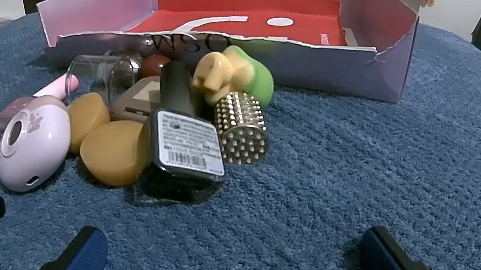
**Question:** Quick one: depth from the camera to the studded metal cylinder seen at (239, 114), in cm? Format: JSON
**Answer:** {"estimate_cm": 14.5}

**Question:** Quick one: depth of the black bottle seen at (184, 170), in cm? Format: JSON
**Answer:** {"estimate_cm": 11.3}

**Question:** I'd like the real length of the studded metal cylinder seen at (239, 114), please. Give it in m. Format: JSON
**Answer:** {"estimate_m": 0.037}

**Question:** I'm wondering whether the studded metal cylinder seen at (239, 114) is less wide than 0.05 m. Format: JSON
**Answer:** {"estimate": true}

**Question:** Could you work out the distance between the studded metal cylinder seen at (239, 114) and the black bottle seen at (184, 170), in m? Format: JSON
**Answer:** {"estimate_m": 0.045}

